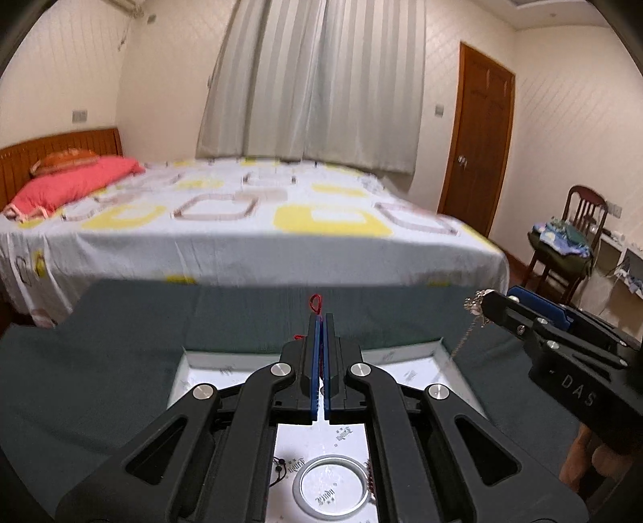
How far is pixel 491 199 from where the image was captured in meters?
2.105

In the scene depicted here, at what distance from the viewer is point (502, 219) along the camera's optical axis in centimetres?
214.4

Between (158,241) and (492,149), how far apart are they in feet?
8.778

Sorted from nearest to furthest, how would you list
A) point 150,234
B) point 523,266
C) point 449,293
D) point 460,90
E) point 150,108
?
1. point 150,234
2. point 449,293
3. point 150,108
4. point 460,90
5. point 523,266

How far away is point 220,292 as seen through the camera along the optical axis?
42.2 centimetres

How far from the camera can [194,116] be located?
145.9cm

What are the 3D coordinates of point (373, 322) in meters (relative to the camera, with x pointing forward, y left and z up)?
(0.389, -0.084, -0.101)

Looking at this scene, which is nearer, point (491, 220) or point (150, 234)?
point (150, 234)

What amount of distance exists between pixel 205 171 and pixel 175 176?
17.9cm

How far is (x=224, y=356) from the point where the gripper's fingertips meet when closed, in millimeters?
175

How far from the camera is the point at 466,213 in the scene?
2.129m

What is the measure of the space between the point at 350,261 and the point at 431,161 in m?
1.835

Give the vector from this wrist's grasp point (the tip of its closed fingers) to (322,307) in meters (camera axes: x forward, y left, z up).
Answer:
(0.281, -0.001, -0.046)

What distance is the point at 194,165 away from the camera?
1.353 meters

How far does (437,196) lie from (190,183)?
6.460 feet

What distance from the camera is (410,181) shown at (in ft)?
6.296

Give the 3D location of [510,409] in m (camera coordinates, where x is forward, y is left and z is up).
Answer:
(0.210, -0.250, -0.198)

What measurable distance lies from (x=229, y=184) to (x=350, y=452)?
934 mm

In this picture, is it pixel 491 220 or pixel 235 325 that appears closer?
pixel 235 325

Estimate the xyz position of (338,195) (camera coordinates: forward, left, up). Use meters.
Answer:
(0.832, -0.059, 0.221)

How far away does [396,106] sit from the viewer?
61.27 inches

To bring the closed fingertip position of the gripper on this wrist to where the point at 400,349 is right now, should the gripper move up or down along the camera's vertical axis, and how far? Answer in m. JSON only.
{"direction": "down", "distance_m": 0.077}

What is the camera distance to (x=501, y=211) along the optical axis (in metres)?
2.138

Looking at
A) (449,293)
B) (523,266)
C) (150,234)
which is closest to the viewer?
(150,234)

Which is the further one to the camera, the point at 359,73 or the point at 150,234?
the point at 359,73

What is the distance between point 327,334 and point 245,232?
0.395m

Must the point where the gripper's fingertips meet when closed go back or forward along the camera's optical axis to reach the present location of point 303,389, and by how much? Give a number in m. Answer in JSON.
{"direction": "back", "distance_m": 0.057}
